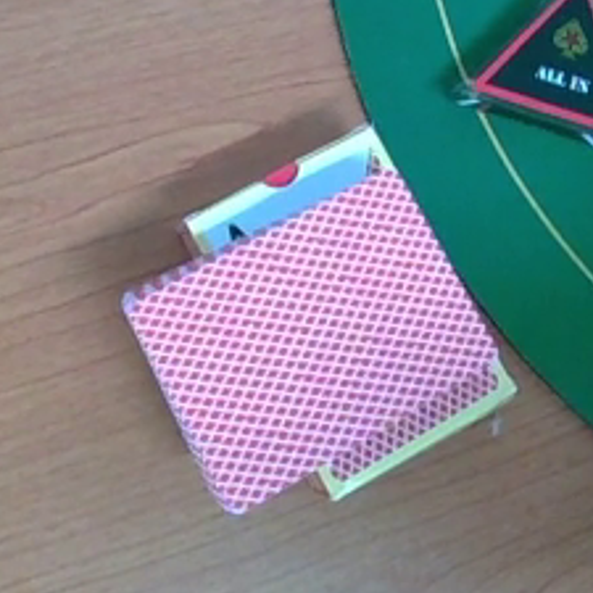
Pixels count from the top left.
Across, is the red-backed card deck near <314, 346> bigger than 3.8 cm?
Yes.
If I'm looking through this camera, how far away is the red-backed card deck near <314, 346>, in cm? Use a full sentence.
The range from the camera to the red-backed card deck near <314, 346> is 28.8 cm.
